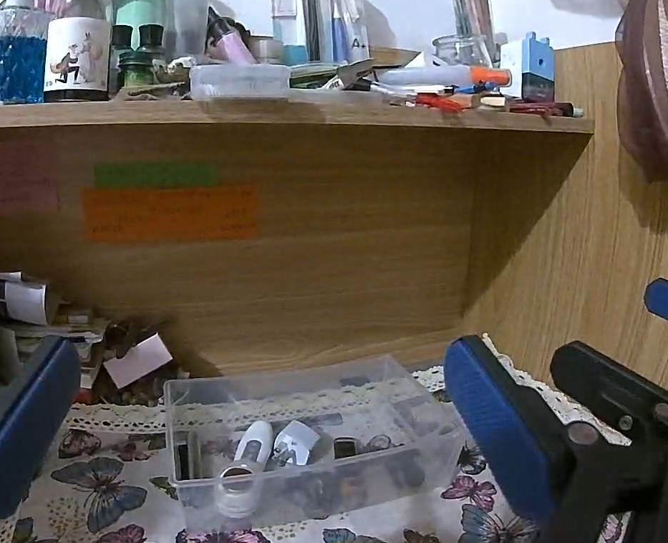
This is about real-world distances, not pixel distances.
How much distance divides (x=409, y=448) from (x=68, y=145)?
18.03 inches

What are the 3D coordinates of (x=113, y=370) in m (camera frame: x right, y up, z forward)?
(-0.228, -0.112, 0.419)

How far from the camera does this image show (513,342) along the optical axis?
1.813 feet

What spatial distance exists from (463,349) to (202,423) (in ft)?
1.354

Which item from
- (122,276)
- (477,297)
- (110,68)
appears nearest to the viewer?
(110,68)

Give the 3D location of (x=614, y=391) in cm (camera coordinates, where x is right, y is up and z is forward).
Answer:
(8.9, -4.0, 11.4)

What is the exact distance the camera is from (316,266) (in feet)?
1.826

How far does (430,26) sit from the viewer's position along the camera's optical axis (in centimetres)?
54.3

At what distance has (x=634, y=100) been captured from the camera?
0.269 metres

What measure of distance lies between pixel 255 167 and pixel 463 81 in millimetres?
254

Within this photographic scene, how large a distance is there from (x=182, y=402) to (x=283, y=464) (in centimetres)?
12.5

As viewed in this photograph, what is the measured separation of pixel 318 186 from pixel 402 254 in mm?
155

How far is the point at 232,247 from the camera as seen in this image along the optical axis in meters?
0.510

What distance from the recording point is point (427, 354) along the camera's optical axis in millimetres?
664

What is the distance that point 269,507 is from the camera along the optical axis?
1.063 ft

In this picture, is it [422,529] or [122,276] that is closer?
[422,529]

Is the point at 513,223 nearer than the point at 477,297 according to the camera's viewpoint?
Yes

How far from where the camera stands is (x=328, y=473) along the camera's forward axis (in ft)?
1.081

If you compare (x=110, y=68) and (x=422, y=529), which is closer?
(x=110, y=68)

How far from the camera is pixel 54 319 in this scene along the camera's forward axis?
401mm

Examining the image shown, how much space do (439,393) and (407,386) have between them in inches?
4.44

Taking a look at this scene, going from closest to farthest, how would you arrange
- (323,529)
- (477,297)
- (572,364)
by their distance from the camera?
(572,364), (323,529), (477,297)

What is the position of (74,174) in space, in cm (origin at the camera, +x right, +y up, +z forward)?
(-28.3, 10.2, 41.6)
